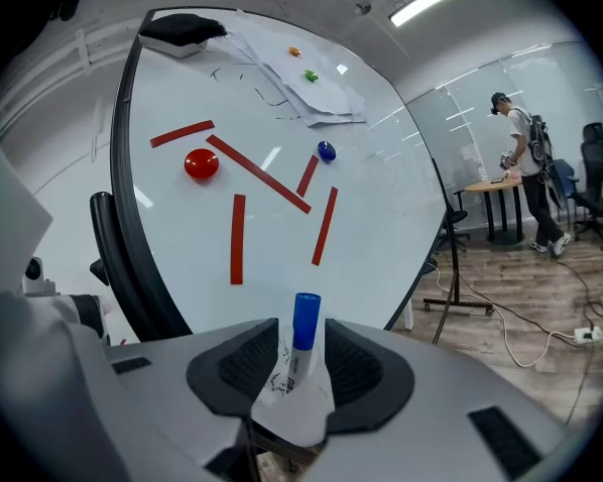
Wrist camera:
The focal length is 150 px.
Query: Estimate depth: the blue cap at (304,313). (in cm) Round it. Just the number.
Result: 10
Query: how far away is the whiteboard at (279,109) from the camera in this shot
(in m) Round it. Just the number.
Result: 0.16
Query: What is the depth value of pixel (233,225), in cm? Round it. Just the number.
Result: 13
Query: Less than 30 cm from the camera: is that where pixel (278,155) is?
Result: yes
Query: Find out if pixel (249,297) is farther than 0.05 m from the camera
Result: yes
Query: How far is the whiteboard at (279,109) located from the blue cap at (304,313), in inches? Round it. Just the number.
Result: 9
